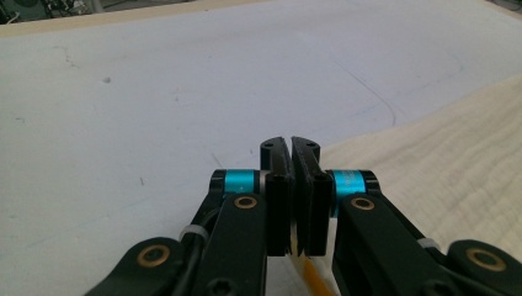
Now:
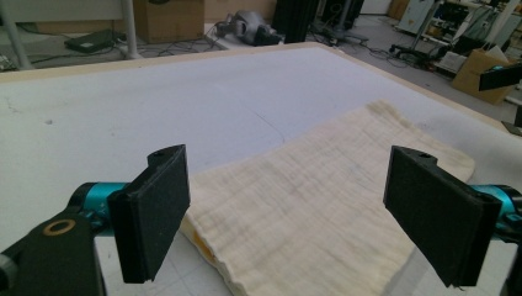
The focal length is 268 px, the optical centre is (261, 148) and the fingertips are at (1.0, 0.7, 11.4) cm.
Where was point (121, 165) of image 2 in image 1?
[187, 143]
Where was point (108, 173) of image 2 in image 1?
[172, 153]
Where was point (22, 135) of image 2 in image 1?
[79, 96]
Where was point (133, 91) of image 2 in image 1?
[200, 42]
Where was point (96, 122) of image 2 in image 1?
[158, 82]
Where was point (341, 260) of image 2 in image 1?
out of view
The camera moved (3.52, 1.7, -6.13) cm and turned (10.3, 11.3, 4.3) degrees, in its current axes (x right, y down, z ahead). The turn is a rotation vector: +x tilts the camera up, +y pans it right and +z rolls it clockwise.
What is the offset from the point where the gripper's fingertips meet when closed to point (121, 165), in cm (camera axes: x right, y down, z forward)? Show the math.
In image 1: (187, 143)
Lens distortion: small
With the camera's turn undone = (187, 143) rotated by (-10.3, -11.3, -4.3) degrees = (126, 202)
Shift in y = 202 - 165 = 37 px
Pixels from centre = 202 - 148 = 54 px
Depth = (focal length * move down - pixels from centre * move ahead) / shift = (268 * 1.7 - 54 * (-6.13)) / 37 = (455.6 - (-331.02)) / 37 = 786.62 / 37 = 21.3 cm
Right of the camera = (x - centre x) * depth / focal length = (121 - 261) * 21.3 / 268 = -11.1 cm
Down from the camera = (y - centre y) * depth / focal length = (165 - 148) * 21.3 / 268 = 1.4 cm
From the fingertips = (right, down, depth) - fingertips = (-11.1, 1.4, 21.3) - (1.0, 0.7, 11.4) = (-12.1, 0.7, 9.9) cm
Between the fingers? no
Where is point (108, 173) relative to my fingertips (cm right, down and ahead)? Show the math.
In image 1: (172, 153)
Lens distortion: small
With the camera's turn undone = (172, 153) rotated by (-10.3, -11.3, -4.3) degrees = (108, 214)
Shift in y = 214 - 173 = 41 px
Pixels from centre = 214 - 148 = 66 px
Depth = (focal length * move down - pixels from centre * move ahead) / shift = (268 * 1.7 - 66 * (-6.13)) / 41 = (455.6 - (-404.58)) / 41 = 860.18 / 41 = 21.0 cm
Right of the camera = (x - centre x) * depth / focal length = (108 - 261) * 21.0 / 268 = -12.0 cm
Down from the camera = (y - centre y) * depth / focal length = (173 - 148) * 21.0 / 268 = 2.0 cm
From the fingertips = (right, down, depth) - fingertips = (-12.0, 2.0, 21.0) - (1.0, 0.7, 11.4) = (-13.0, 1.3, 9.6) cm
Between the fingers? no
